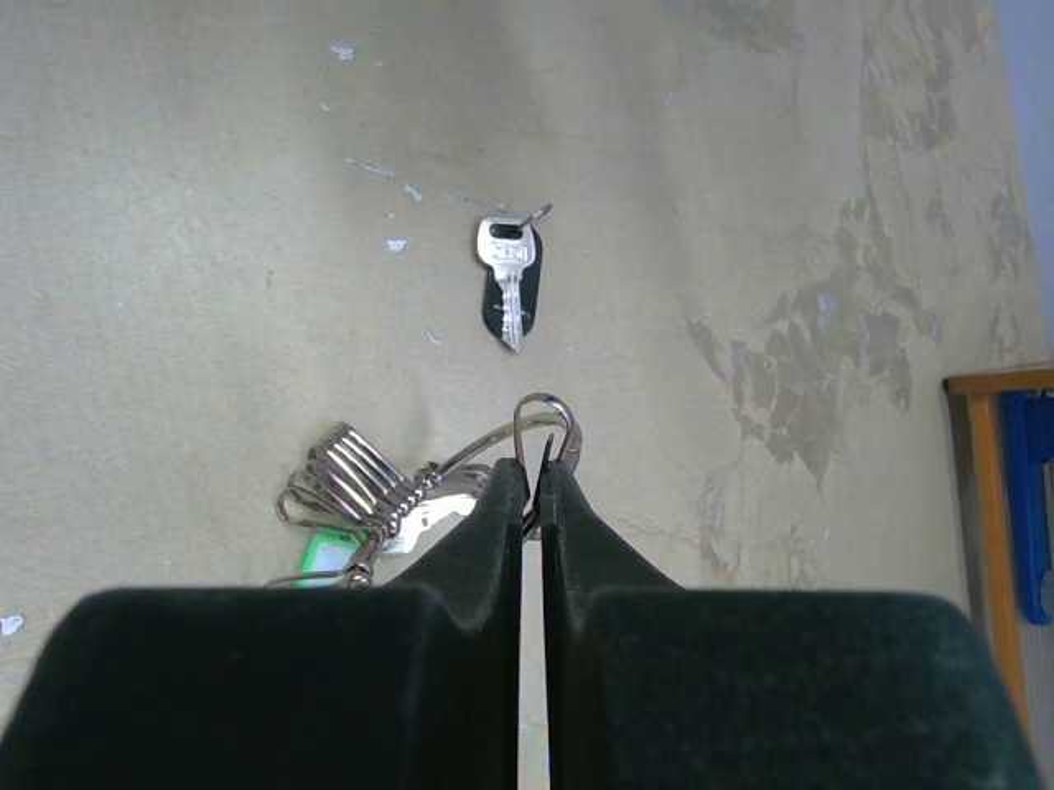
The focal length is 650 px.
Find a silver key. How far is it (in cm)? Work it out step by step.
Location: (503, 239)
Endpoints: (506, 218), (506, 344)
Apparent size = 344 - 218 = 126 px
Real size ≈ 5.1 cm
Depth = focal length · real size / apparent size = 650 · 5.1 / 126 = 26.3 cm
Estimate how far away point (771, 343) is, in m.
0.329
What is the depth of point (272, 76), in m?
0.221
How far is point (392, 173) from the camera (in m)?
0.240
